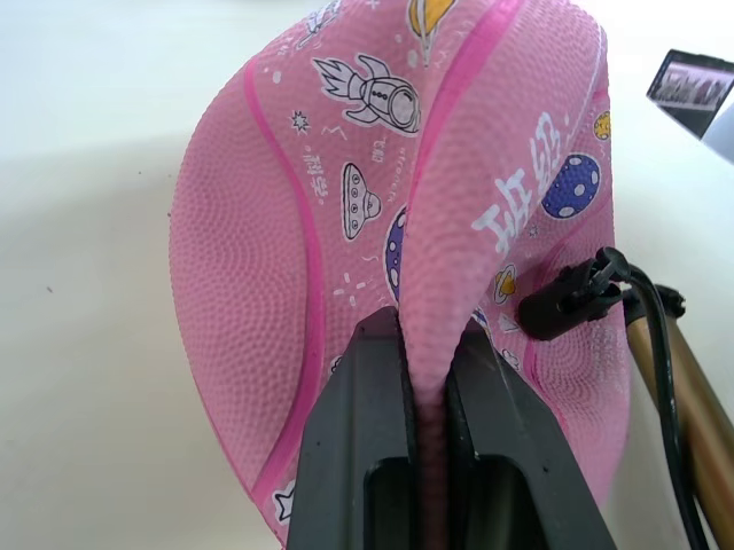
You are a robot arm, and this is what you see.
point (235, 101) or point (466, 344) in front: point (466, 344)
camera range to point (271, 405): 10.2 centimetres
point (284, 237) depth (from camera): 11.9 centimetres
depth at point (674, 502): 19.9 centimetres
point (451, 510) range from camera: 6.5 centimetres
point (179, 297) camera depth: 11.7 centimetres
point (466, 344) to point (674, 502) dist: 19.8 centimetres
